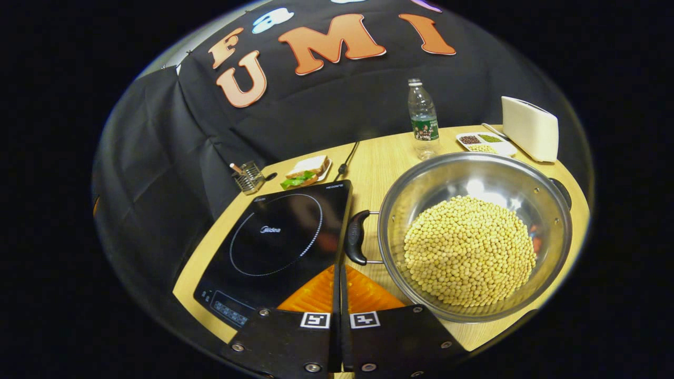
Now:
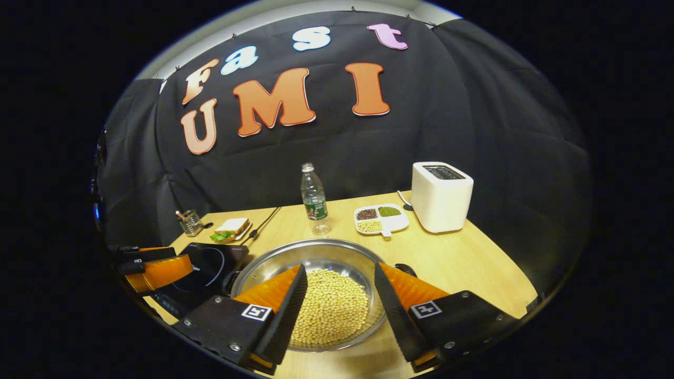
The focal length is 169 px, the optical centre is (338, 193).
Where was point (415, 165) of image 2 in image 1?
[503, 97]
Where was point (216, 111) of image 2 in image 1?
[261, 60]
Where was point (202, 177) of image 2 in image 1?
[253, 129]
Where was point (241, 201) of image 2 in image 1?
[305, 146]
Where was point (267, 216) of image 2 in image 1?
[349, 150]
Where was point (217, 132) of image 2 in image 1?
[267, 78]
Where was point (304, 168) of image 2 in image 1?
[411, 82]
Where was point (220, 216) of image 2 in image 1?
[283, 164]
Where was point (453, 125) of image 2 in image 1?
[508, 74]
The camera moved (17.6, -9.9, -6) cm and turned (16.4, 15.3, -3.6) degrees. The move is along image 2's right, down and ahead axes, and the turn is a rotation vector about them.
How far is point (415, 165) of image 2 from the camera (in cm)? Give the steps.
Same point in image 1: (503, 97)
Lens distortion: too large to triangulate
Depth by eye ~ 46.6 cm
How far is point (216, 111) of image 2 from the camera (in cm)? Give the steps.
Same point in image 1: (261, 60)
Lens distortion: too large to triangulate
Depth by eye ~ 59.5 cm
